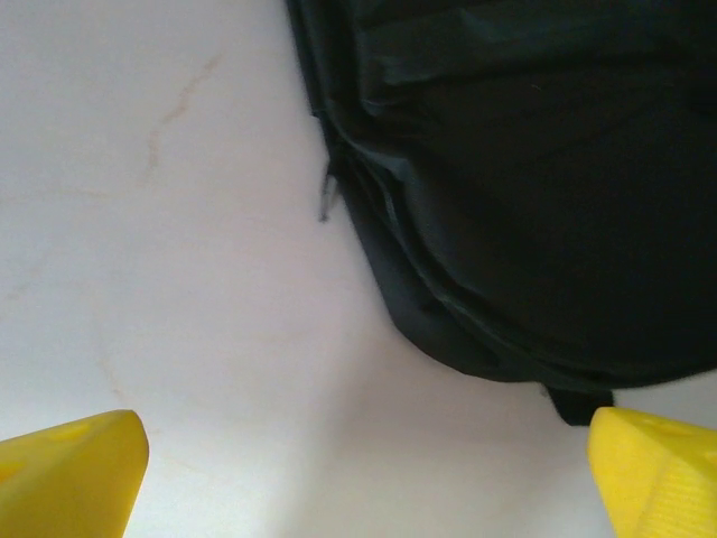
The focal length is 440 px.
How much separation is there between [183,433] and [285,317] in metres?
0.086

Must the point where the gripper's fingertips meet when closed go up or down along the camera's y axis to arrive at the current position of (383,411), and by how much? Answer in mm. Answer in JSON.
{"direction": "down", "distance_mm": 53}

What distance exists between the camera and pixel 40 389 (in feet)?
0.790

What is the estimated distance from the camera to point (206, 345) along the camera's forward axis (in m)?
0.257

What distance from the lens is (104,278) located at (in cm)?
25.5

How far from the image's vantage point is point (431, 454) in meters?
0.266

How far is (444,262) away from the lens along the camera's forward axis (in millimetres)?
213

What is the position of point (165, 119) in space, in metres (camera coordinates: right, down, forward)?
(-0.123, -0.093, 0.276)

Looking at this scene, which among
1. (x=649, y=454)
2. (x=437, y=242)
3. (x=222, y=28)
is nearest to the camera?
(x=649, y=454)

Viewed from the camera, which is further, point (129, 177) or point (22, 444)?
point (129, 177)

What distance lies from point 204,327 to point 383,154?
0.144m

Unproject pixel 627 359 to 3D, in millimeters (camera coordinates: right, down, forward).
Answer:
(129, 45, 210)

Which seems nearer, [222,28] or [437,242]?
[437,242]

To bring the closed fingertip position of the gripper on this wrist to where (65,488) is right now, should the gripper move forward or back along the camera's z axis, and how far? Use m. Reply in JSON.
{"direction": "back", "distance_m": 0.022}

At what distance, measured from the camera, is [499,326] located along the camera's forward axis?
0.654 ft

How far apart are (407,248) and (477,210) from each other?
51 millimetres

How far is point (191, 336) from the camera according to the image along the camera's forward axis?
256 mm

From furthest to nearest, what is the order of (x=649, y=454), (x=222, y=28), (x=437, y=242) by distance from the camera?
(x=222, y=28) → (x=437, y=242) → (x=649, y=454)

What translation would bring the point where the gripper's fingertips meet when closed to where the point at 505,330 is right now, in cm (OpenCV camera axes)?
(6.5, -0.6, 10.5)

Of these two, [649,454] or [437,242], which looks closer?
[649,454]

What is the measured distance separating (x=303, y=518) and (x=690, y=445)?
0.228m

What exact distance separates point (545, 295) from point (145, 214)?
0.231 m

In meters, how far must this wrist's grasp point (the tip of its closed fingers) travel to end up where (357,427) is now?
0.179

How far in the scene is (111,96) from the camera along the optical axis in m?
0.273

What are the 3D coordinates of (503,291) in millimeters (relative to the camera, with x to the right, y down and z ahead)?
(68, 12, 206)

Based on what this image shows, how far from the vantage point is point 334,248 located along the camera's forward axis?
0.278 meters

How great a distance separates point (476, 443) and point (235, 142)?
0.792 ft
